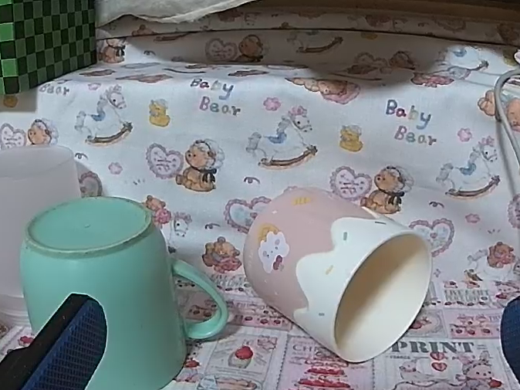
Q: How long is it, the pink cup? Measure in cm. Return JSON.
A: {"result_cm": 11.7}
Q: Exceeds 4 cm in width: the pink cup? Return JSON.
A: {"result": true}
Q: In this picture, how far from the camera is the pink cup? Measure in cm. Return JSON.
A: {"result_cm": 23.1}
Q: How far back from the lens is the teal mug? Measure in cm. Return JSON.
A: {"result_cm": 20.5}
